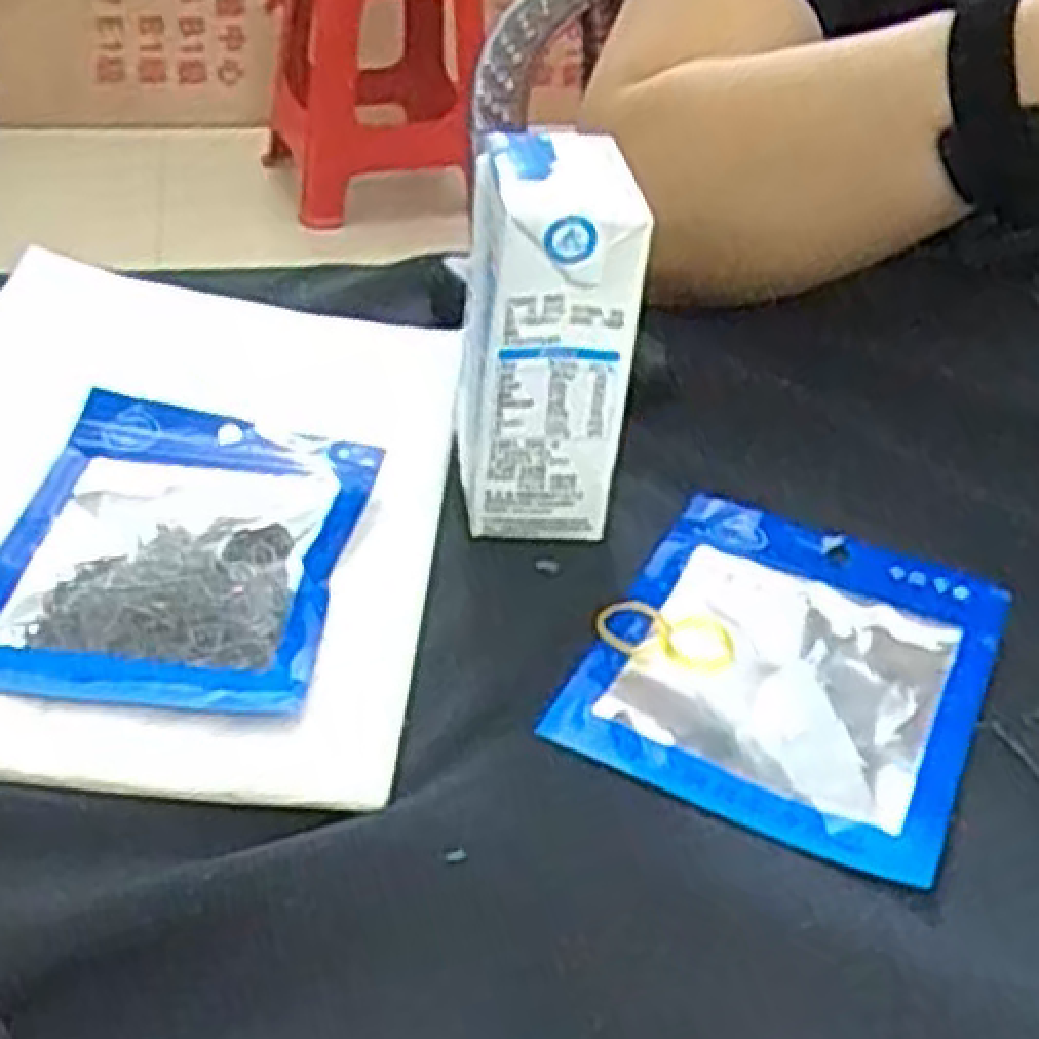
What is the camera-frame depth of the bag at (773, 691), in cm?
39.0
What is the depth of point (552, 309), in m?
0.40
